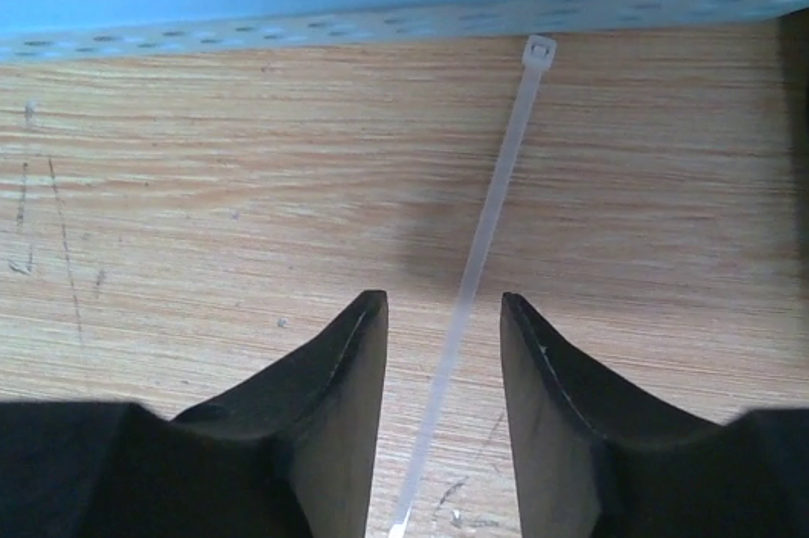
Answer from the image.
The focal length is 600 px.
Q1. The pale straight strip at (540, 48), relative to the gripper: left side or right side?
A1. right

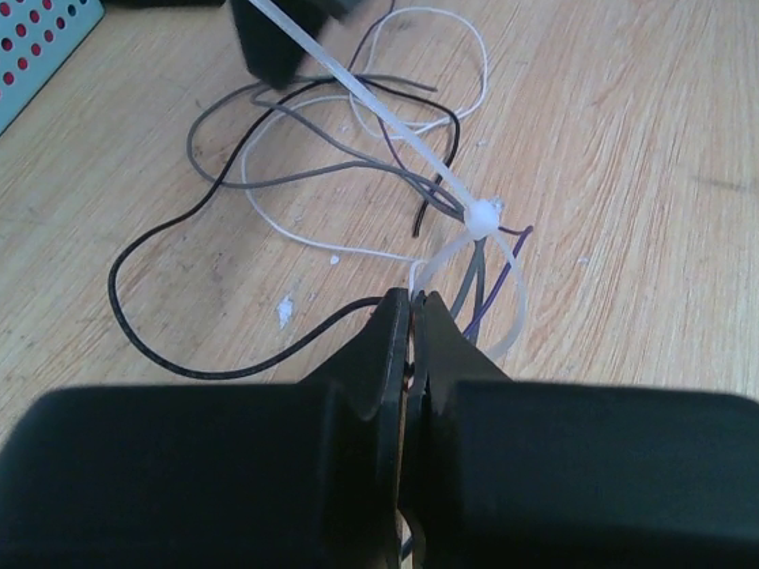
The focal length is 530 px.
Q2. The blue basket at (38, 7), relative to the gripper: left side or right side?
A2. left

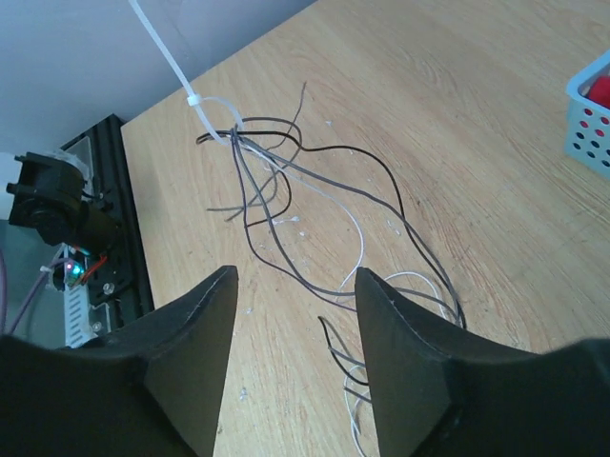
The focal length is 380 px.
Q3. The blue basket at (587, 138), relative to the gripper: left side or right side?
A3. right

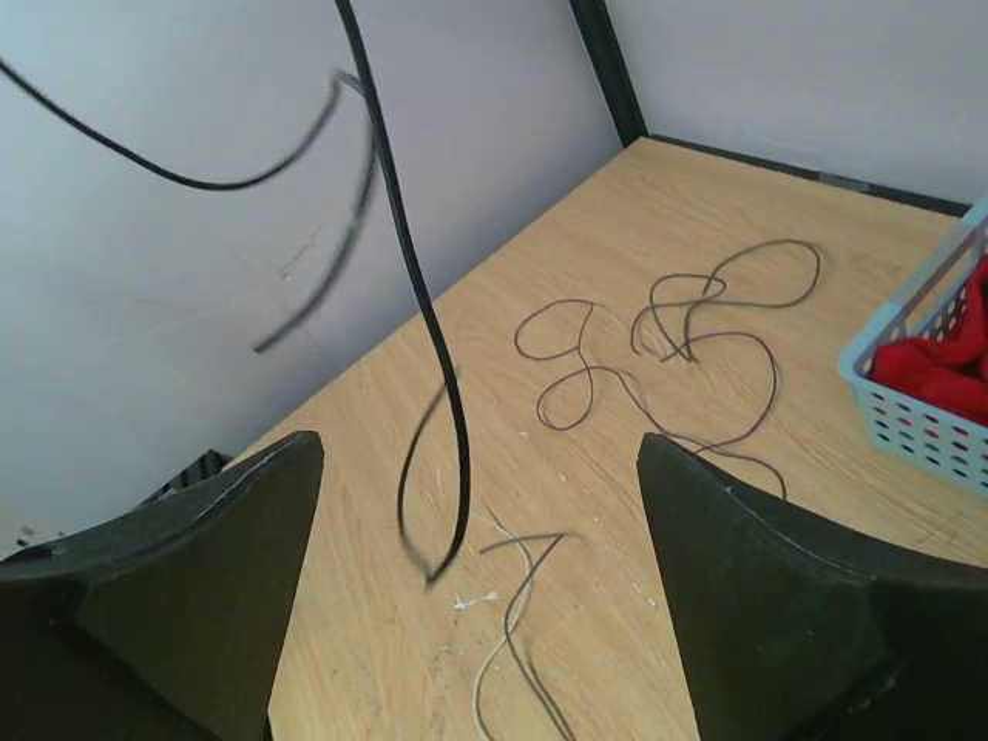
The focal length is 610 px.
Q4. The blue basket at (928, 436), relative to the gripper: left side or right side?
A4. right

